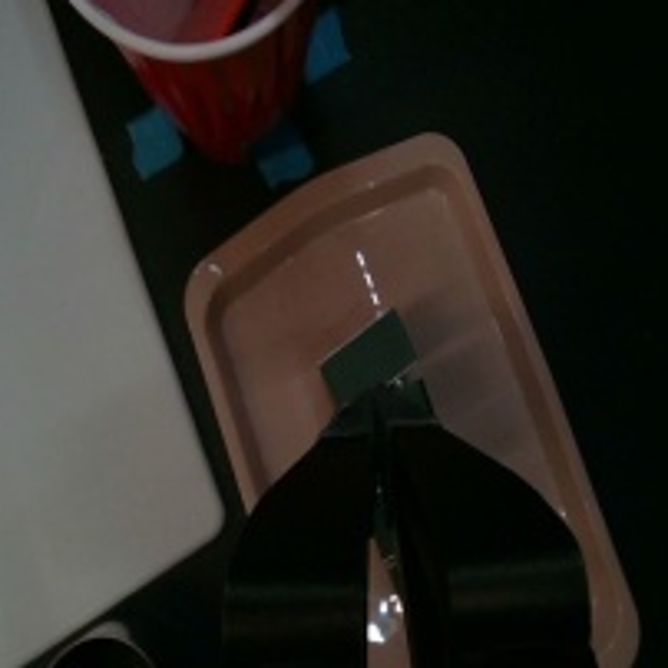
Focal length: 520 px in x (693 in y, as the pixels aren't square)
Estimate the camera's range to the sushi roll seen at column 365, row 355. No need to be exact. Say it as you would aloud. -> twenty-three centimetres
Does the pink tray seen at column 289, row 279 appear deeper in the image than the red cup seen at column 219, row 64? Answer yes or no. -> yes
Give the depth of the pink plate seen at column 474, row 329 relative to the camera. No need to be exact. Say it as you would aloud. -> twenty-six centimetres
